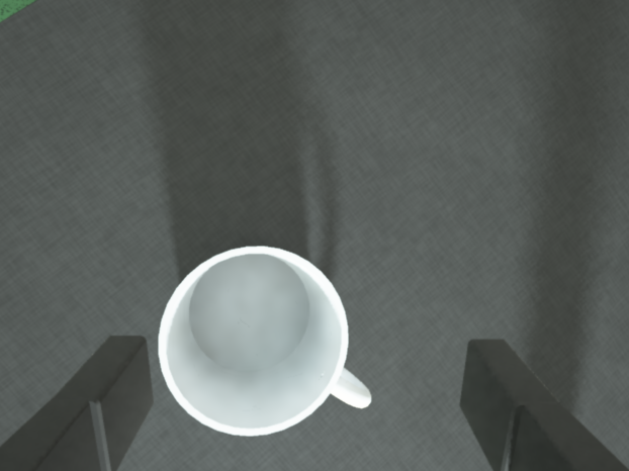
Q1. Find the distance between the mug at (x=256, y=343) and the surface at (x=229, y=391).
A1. ~5.1 cm

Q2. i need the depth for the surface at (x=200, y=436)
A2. ~27.7 cm

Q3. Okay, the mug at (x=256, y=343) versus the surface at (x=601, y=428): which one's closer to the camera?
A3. The mug at (x=256, y=343)

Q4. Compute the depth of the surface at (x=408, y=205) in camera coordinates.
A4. ~31.1 cm

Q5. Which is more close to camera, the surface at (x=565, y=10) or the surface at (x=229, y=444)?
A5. The surface at (x=229, y=444)

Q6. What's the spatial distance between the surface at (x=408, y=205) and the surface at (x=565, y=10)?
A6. ~21.8 cm

